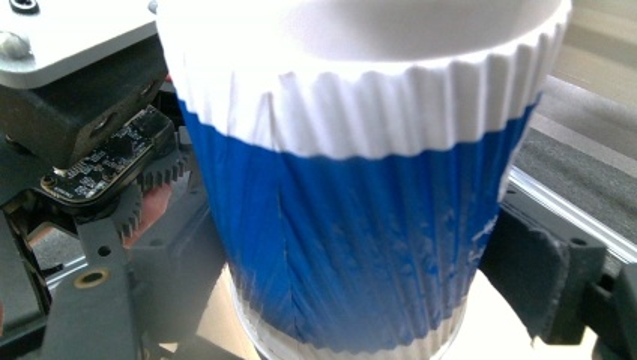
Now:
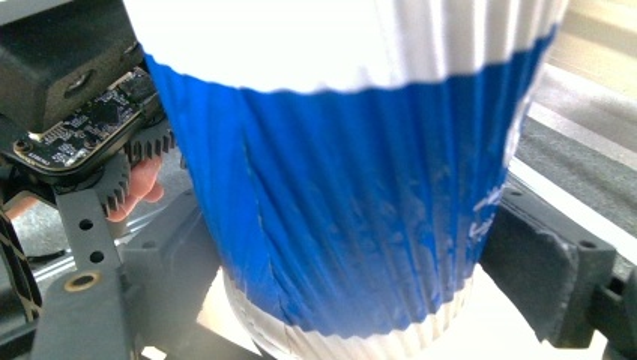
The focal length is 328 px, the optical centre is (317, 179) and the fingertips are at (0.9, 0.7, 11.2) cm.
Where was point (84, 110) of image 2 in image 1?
[102, 146]
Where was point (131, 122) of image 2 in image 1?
[144, 155]
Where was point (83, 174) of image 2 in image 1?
[101, 205]
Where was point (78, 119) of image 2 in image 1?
[97, 154]
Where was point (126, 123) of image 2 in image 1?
[140, 156]
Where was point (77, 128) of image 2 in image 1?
[96, 162]
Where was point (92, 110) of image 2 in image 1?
[109, 145]
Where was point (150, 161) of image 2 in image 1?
[161, 189]
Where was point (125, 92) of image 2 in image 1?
[138, 127]
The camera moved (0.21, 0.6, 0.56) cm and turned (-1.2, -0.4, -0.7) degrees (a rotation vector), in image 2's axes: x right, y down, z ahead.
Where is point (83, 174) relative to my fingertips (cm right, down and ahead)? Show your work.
Same point in image 1: (101, 205)
Lens distortion: small
Without the rotation = (101, 205) rotated by (1.2, 0.4, 0.7) degrees = (104, 195)
Shift in x = 104 − 83 = 21 px
Pixels from centre = 104 − 317 = -213 px
Depth = (focal length × move right − pixels from centre × move ahead) ÷ shift = (328 × 0.21 − (-213) × 0.56) ÷ 21 = (68.88 − (-119.28)) ÷ 21 = 188.16 ÷ 21 = 9.0 cm
Right of the camera = (x − centre x) × depth ÷ focal length = (83 − 317) × 9.0 ÷ 328 = -6.4 cm
Down from the camera = (y − centre y) × depth ÷ focal length = (174 − 179) × 9.0 ÷ 328 = -0.1 cm
Offset = (right, down, depth) − fingertips = (-6.4, -0.1, 9.0) − (0.9, 0.7, 11.2) = (-7.3, -0.8, -2.2) cm
If I closed now, would that point be between the fingertips? no
